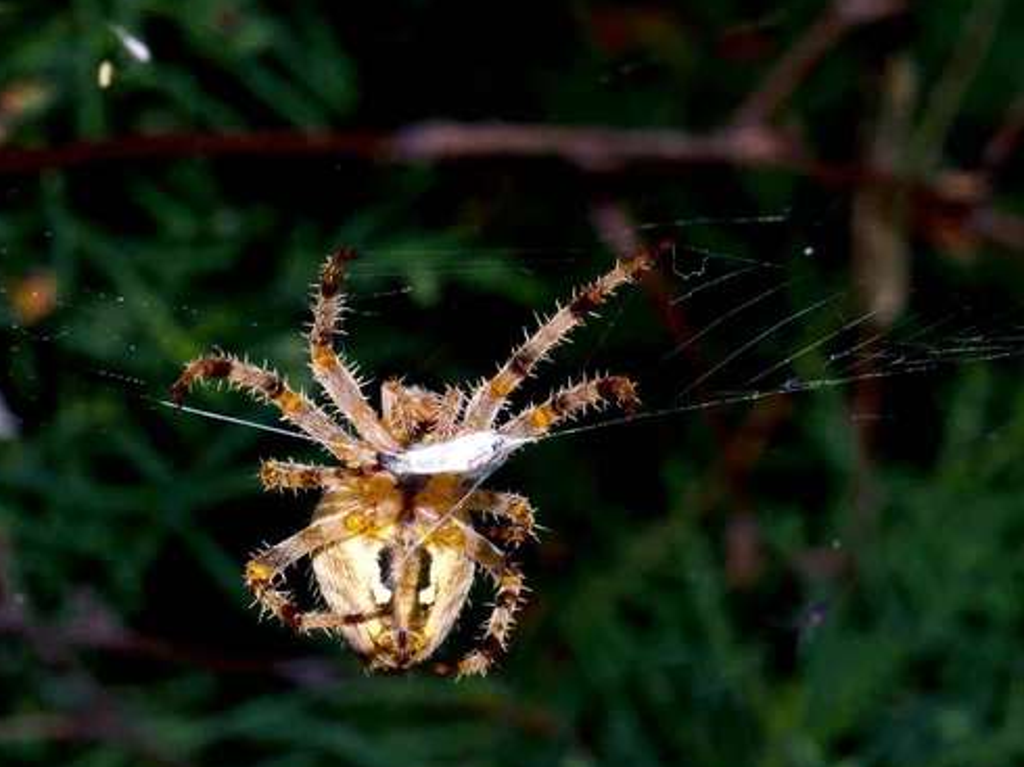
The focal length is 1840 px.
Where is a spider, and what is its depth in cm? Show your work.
Location: (408, 485)
Opposite edges: (308, 632), (663, 243)
Span in the image = √((663 − 308)² + (632 − 243)²) = 527 px
Physical span ≈ 3.1 cm
Depth = focal length × physical span ÷ span in the image = 1840 × 3.1 ÷ 527 = 10.8 cm
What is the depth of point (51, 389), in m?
0.141
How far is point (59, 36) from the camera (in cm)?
13.6
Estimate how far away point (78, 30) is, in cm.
13.6
